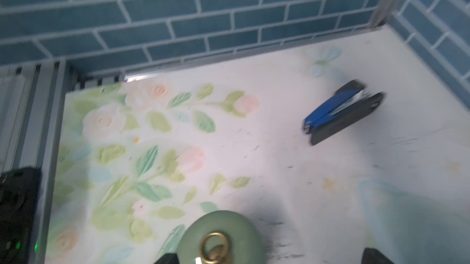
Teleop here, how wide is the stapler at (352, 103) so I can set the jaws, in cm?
Approximately 5.5 centimetres.
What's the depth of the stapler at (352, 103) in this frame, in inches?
That's 12.5 inches.
